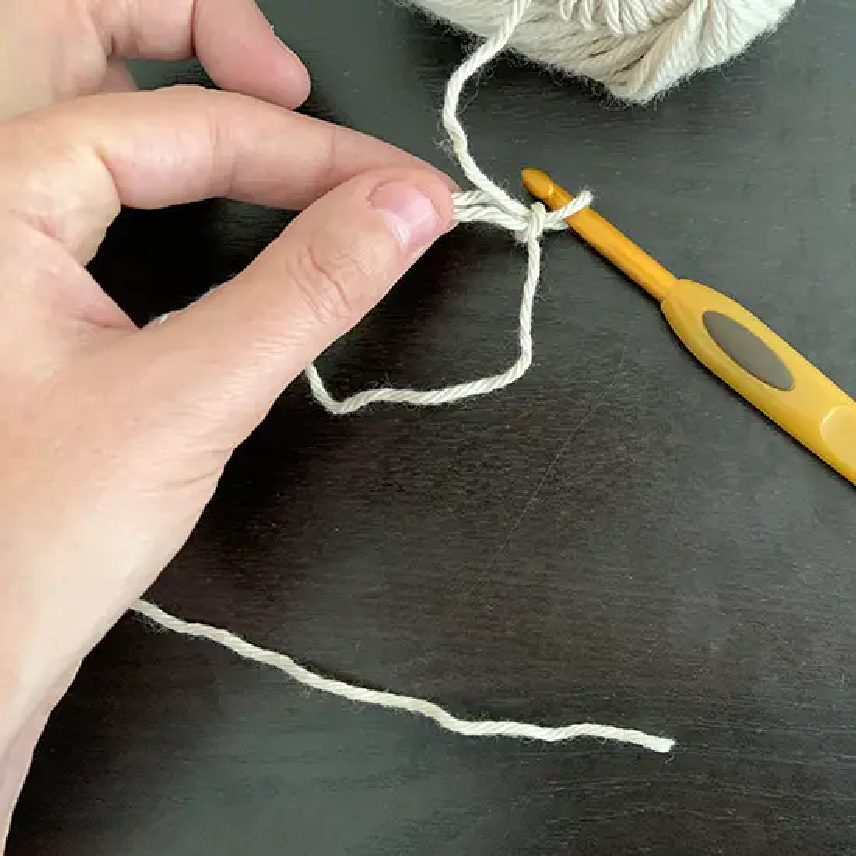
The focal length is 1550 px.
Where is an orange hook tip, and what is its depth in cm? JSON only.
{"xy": [603, 237], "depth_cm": 33.6}
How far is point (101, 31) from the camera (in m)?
0.335
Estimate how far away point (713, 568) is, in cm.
32.6
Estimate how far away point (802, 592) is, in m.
0.325
